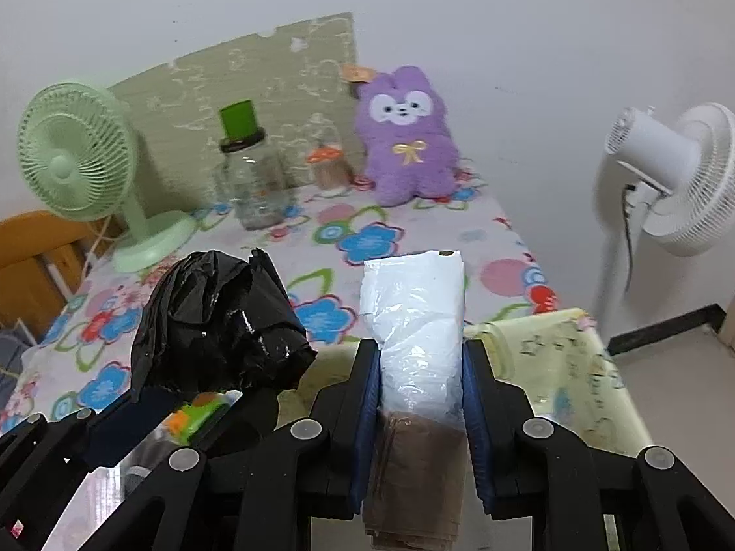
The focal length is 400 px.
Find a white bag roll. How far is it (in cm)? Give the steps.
Location: (413, 297)
Endpoints: (373, 337), (461, 338)
Span in pixels = √((461 − 373)² + (338 − 337)²) = 88 px
Actual span ≈ 2.5 cm
Distance = focal length × actual span ÷ span in pixels = 400 × 2.5 ÷ 88 = 11.4 cm
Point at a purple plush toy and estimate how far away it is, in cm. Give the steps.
Location: (402, 127)
Endpoints: (364, 144), (446, 127)
Span in pixels = √((446 − 364)² + (144 − 127)²) = 84 px
Actual span ≈ 12.3 cm
Distance = focal length × actual span ÷ span in pixels = 400 × 12.3 ÷ 84 = 58.6 cm
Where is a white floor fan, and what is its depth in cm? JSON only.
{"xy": [695, 170], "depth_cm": 54.0}
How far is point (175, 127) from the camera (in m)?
0.595
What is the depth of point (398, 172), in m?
0.549
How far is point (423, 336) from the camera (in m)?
0.113
